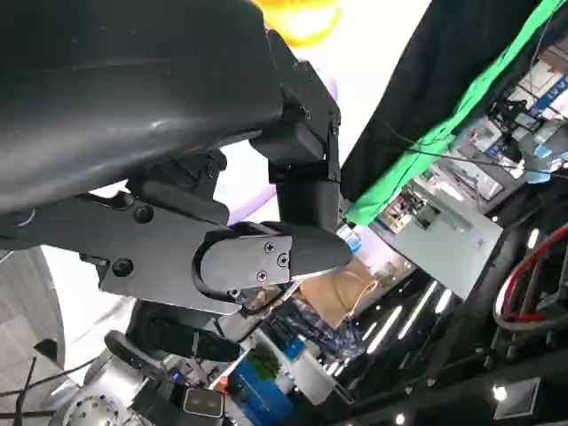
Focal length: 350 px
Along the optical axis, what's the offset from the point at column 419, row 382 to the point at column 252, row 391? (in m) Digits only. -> 1.54
